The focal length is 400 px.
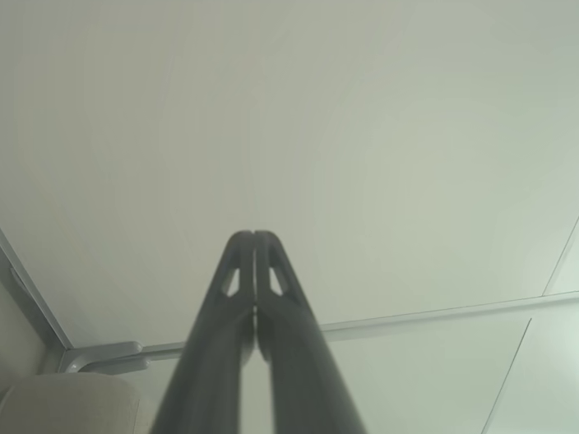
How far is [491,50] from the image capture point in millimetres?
553

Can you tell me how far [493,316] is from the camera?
0.93m

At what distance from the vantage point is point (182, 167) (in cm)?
62.6

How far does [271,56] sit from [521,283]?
71.5 cm

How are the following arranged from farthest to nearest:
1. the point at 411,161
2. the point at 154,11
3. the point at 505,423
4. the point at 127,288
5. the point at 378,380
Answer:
the point at 505,423, the point at 378,380, the point at 127,288, the point at 411,161, the point at 154,11

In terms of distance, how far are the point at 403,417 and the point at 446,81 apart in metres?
0.99

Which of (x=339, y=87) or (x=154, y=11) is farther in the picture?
(x=339, y=87)

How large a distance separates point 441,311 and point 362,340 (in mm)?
183

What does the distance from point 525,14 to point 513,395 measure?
3.344ft

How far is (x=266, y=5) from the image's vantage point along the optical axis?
48.1 cm

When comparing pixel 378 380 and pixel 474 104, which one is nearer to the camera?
pixel 474 104

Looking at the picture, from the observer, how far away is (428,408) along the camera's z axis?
117.9 centimetres

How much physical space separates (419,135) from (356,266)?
0.972 ft

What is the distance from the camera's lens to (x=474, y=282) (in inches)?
34.03

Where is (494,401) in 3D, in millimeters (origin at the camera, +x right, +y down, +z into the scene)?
(559, 505, 1172)

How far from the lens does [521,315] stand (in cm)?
93.3

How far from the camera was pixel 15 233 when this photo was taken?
680 millimetres

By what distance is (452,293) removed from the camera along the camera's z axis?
0.88 m

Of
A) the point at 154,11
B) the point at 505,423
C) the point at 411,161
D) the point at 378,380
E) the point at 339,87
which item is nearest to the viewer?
the point at 154,11

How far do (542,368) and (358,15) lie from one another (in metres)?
1.02

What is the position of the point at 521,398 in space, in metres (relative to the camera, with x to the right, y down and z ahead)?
(0.628, 0.491, 1.161)

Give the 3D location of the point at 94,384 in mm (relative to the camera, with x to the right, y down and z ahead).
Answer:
(-300, 259, 613)

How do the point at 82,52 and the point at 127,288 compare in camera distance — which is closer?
the point at 82,52
